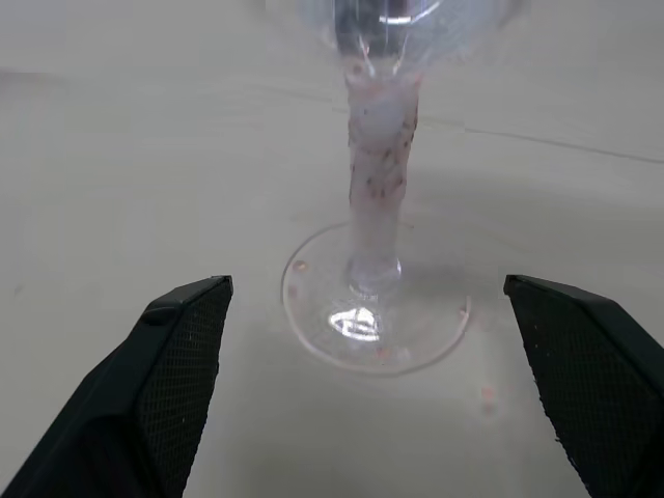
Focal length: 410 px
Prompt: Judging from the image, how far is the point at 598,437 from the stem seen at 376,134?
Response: ~7.6 cm.

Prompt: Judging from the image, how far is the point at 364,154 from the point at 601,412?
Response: ~7.4 cm.

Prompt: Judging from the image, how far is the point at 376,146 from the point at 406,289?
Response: ~6.7 cm.

